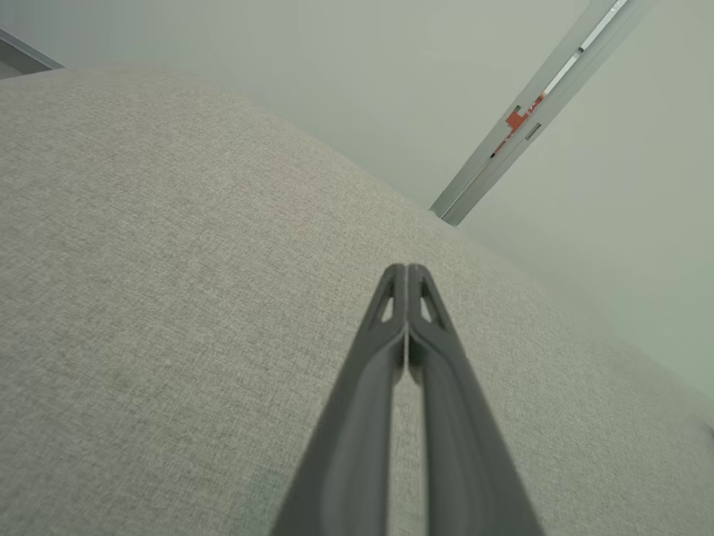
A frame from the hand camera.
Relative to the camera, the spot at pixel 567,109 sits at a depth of 601 mm.
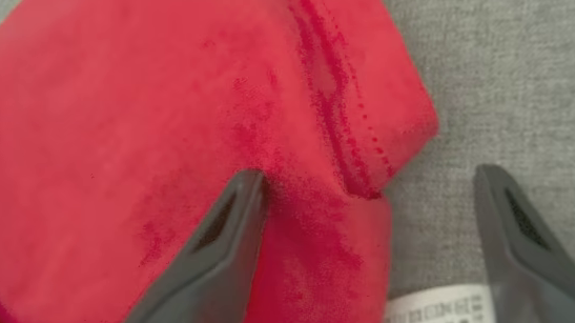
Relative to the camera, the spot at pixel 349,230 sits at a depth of 99 mm.
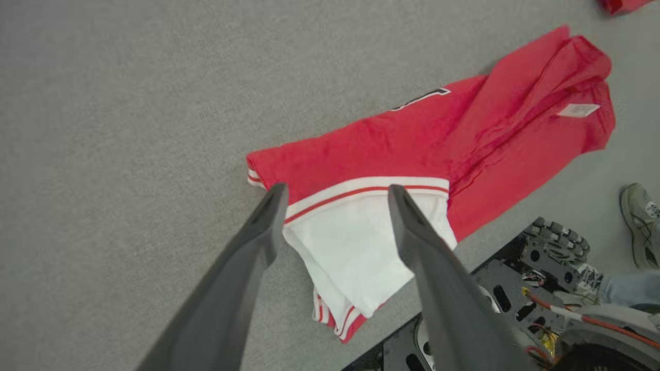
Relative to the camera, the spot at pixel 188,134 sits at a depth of 233 mm.
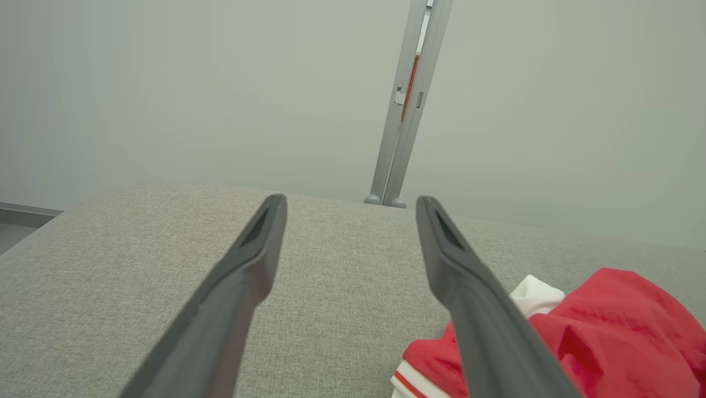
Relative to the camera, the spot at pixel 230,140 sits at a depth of 733 mm.
